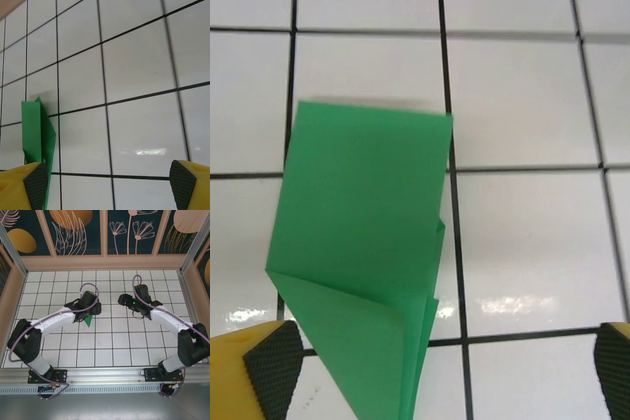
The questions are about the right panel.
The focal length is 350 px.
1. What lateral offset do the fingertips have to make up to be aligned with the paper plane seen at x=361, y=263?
left 4.8 centimeters
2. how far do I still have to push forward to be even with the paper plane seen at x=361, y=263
9.4 centimeters
